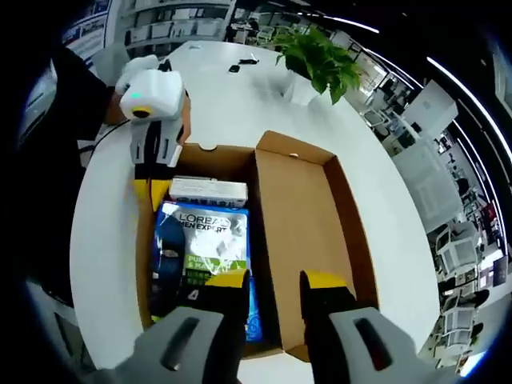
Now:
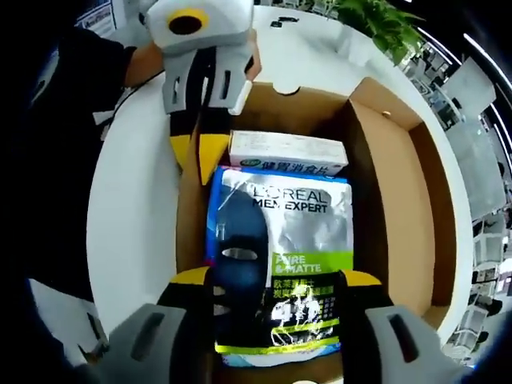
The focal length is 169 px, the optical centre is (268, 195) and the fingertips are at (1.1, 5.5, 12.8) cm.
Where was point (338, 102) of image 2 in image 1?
[246, 153]
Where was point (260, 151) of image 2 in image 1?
[187, 192]
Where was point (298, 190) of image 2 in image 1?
[206, 218]
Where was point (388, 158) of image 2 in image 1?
[281, 193]
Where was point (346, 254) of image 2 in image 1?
[240, 260]
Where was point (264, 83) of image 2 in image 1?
[193, 143]
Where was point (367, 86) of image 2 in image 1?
[270, 138]
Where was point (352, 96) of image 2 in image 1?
[258, 147]
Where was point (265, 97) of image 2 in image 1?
[195, 152]
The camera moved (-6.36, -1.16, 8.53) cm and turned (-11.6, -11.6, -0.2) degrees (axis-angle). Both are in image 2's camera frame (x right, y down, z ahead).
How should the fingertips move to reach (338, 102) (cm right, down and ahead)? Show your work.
In image 1: (246, 153)
Lens distortion: too large to triangulate
Depth by eye ≈ 16.6 cm
Right of the camera ≈ 8.2 cm
Down from the camera ≈ -11.0 cm
From the fingertips = (right, down, depth) - fingertips = (8.2, -11.0, 16.6) - (1.1, 5.5, 12.8) = (7.1, -16.5, 3.8) cm
Would the fingertips close on that exact spot? no
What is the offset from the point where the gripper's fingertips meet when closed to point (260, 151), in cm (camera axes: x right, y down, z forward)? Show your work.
In image 1: (187, 192)
Lens distortion: too large to triangulate
Depth by eye ≈ 15.0 cm
Right of the camera = (x - centre x) · depth / focal length = (260 - 268) · 15.0 / 169 = -0.7 cm
Down from the camera = (y - centre y) · depth / focal length = (151 - 195) · 15.0 / 169 = -3.9 cm
From the fingertips = (right, down, depth) - fingertips = (-0.7, -3.9, 15.0) - (1.1, 5.5, 12.8) = (-1.8, -9.4, 2.2) cm
Would the fingertips close on that exact spot? no
